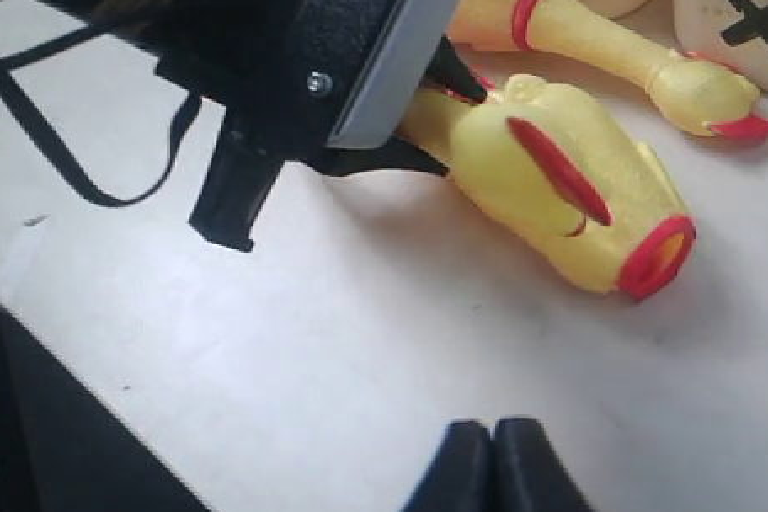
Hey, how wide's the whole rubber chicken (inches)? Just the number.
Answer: 3.0
